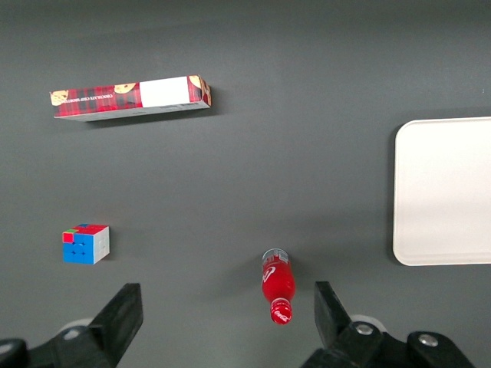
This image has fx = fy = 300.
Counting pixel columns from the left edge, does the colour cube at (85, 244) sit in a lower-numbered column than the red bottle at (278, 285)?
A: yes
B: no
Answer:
A
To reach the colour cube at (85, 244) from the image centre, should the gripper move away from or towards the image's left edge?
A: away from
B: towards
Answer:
B
